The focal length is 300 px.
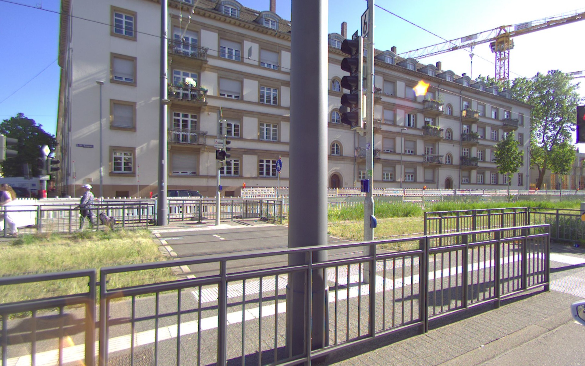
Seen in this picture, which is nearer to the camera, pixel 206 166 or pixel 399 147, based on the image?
pixel 206 166

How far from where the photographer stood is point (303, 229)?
1061 cm

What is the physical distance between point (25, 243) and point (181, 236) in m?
3.61

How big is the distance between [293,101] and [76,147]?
22929mm

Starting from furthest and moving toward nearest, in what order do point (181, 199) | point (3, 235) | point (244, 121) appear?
point (244, 121)
point (181, 199)
point (3, 235)

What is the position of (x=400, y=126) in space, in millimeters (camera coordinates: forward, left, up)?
(35032, -12341, 6550)

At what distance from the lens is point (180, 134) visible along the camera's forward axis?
2379cm

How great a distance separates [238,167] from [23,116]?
40626 mm

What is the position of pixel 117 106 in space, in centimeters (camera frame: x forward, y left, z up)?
(2138, 1266, 539)

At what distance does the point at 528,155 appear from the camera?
186 ft

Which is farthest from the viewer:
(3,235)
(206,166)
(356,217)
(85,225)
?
(206,166)

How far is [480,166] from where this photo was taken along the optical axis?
4403 centimetres

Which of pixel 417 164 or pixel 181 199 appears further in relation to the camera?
pixel 417 164

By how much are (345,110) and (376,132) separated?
30.3m

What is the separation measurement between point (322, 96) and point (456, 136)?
4471 centimetres

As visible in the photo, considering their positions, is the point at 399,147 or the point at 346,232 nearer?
the point at 346,232

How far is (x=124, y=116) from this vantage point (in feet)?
71.1

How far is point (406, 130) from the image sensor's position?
36.2 meters

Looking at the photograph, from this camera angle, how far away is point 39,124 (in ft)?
155

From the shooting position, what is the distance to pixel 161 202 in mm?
11972

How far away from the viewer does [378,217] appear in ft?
48.0

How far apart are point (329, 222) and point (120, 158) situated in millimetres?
16805

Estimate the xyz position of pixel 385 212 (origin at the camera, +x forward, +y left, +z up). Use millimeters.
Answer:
(16220, -4901, -1419)
